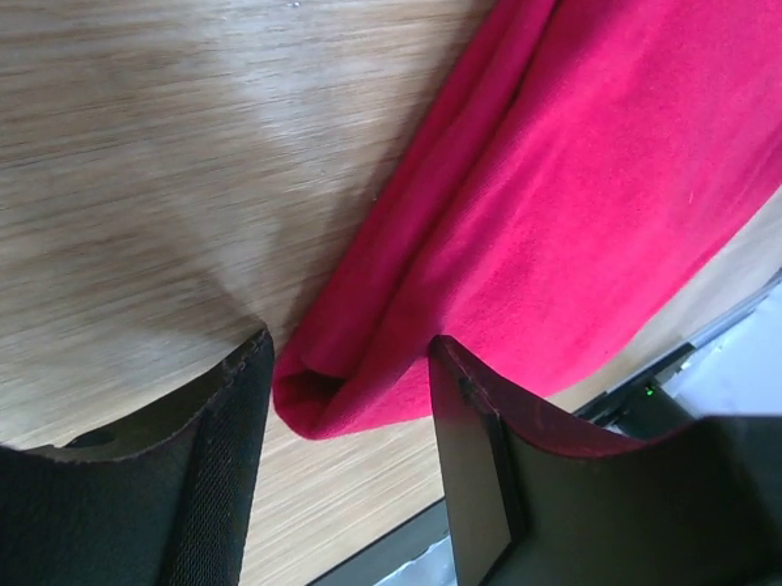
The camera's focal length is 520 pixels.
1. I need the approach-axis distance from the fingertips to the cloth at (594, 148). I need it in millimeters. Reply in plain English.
Only counting the approach direction, the cloth at (594, 148) is forward of the fingertip plane by 41 millimeters.
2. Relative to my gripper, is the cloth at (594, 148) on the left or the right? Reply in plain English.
The lateral correction needed for the cloth at (594, 148) is to the right.
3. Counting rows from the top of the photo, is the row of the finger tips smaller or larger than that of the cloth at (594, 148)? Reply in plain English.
The row number is larger for the finger tips.
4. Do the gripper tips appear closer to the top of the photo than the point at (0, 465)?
Yes.
